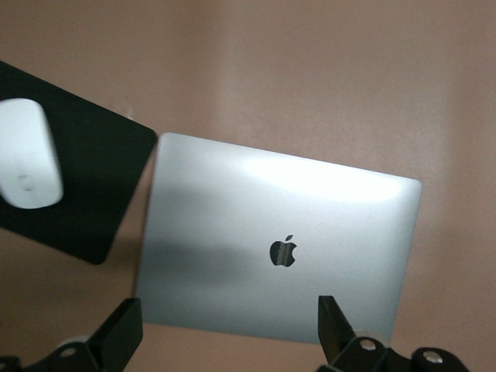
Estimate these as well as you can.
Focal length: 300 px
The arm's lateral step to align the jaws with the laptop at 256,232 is 1.6cm to the right.
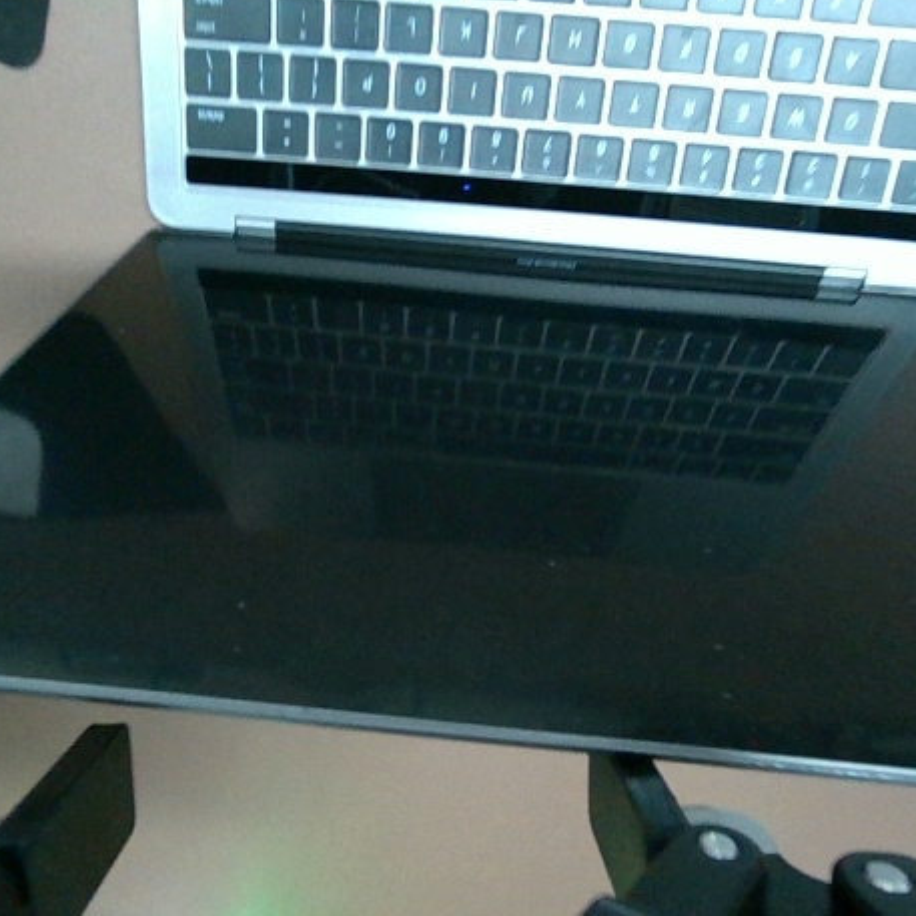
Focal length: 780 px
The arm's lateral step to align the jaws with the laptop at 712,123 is 11.5cm to the right.
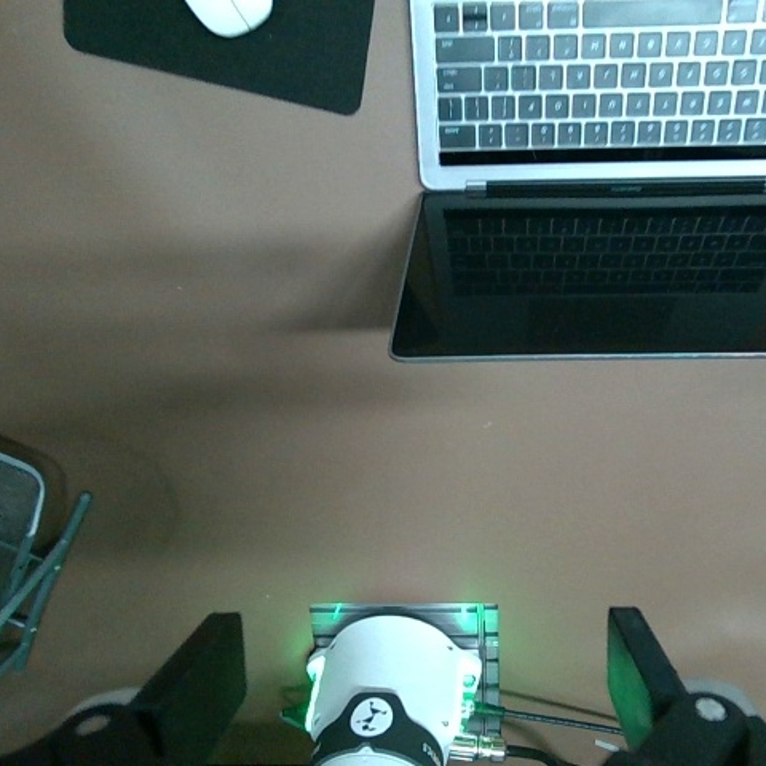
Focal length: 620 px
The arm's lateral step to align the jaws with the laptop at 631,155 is 12.8cm to the right.
